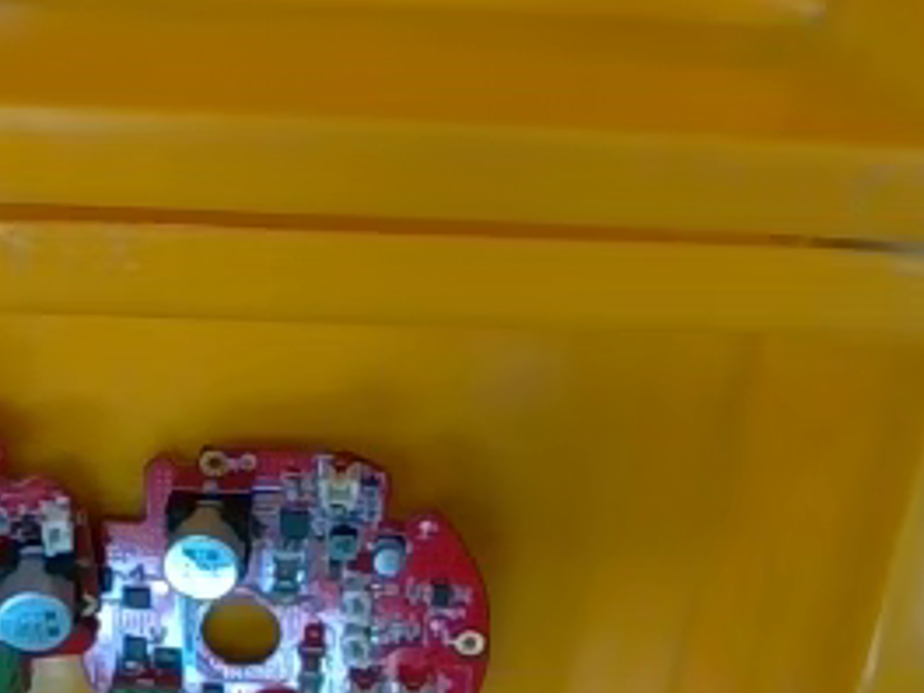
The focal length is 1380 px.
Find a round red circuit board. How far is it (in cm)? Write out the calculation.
Location: (372, 631)
Edges: (106, 598), (483, 656)
Apparent size = sqrt((483 - 106)^2 + (656 - 598)^2) = 381 px
Real size: about 8.3 cm
Distance from the camera = focal length * real size / apparent size = 1380 * 8.3 / 381 = 30.1 cm
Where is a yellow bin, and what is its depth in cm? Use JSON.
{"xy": [726, 568], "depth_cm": 30.1}
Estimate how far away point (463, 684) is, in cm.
30.2
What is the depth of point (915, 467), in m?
0.233
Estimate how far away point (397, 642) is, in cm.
29.7
